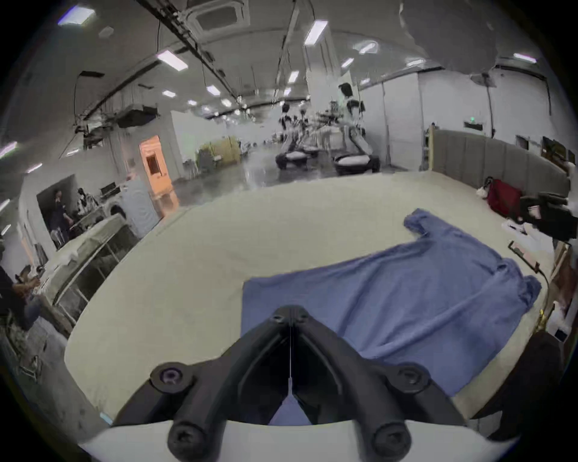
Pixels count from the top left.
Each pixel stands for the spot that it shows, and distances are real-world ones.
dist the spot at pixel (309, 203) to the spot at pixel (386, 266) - 0.440 meters
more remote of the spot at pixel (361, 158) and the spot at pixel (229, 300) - The spot at pixel (361, 158)
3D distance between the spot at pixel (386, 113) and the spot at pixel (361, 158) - 1.468 meters
